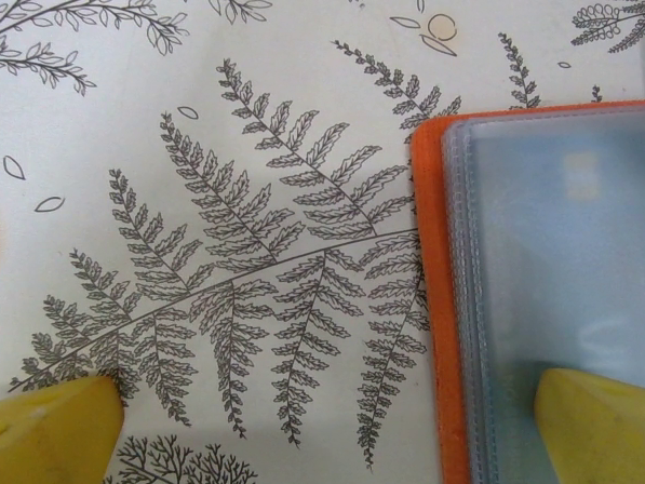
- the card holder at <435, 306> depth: 3.9 inches
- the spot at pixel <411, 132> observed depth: 4.1 inches
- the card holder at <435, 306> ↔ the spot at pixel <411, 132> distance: 1.7 inches
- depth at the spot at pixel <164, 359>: 3.8 inches
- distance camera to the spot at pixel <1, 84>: 3.9 inches
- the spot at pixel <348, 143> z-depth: 4.1 inches
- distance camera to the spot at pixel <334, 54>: 4.2 inches
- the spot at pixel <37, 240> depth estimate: 3.8 inches
